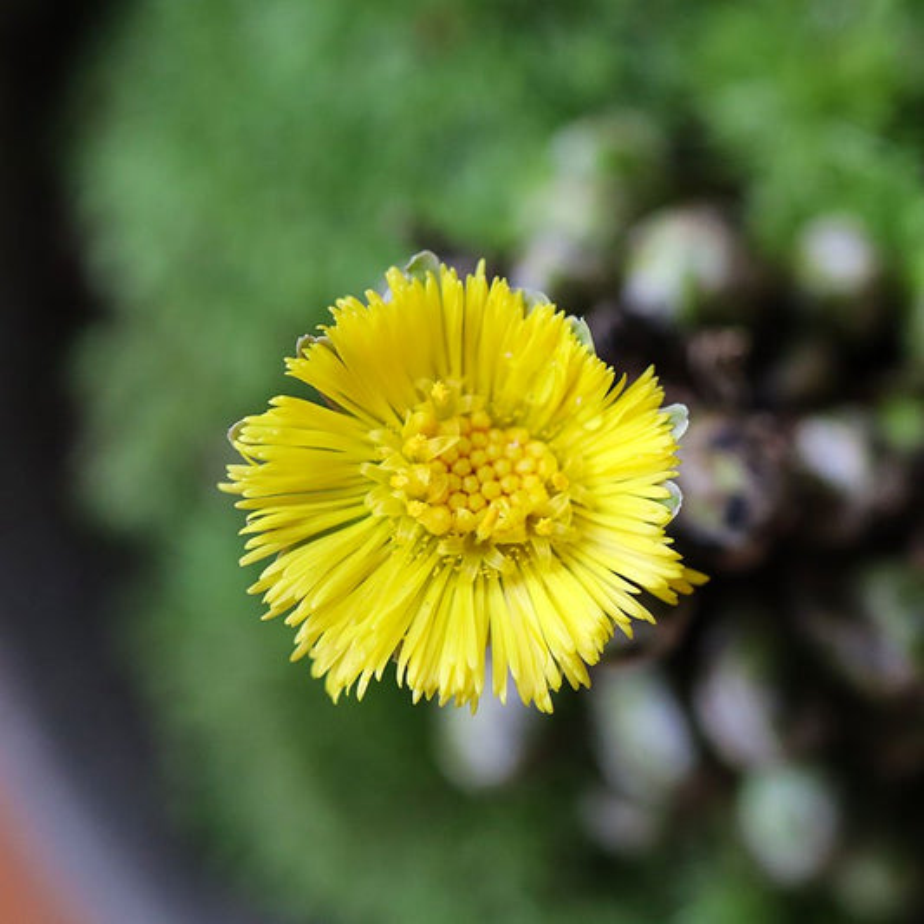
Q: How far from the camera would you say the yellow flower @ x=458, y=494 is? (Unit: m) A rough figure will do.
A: 0.09 m from the camera.
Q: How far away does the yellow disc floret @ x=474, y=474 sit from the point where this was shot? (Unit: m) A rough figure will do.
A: Roughly 0.09 m.
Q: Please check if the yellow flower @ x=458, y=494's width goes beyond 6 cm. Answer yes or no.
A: no
